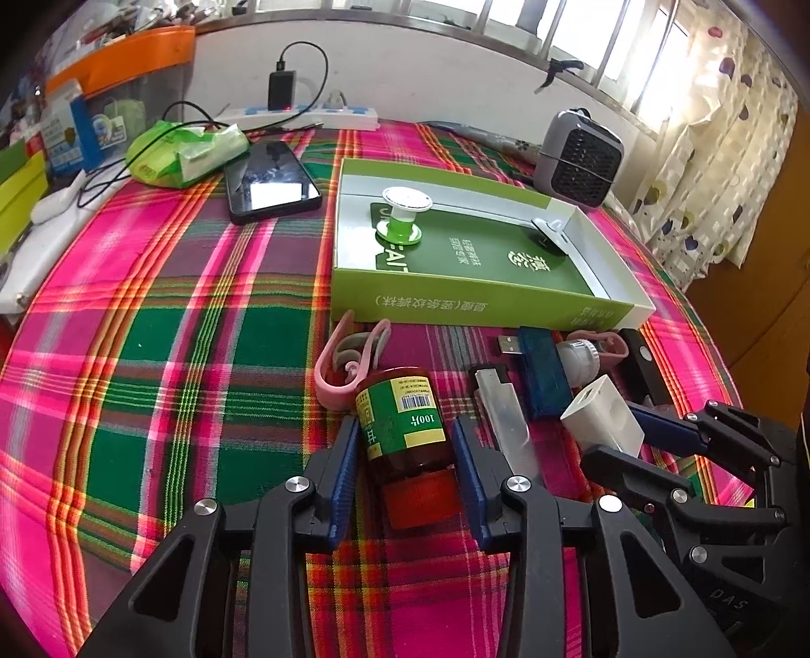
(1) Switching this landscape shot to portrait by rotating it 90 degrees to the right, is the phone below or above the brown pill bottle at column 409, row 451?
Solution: above
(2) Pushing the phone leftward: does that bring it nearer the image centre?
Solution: no
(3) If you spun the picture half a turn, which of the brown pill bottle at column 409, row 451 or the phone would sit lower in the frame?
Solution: the phone
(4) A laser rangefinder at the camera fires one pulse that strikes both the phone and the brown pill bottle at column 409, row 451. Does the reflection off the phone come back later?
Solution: yes
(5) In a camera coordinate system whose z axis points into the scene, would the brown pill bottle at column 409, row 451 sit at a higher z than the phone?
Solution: no
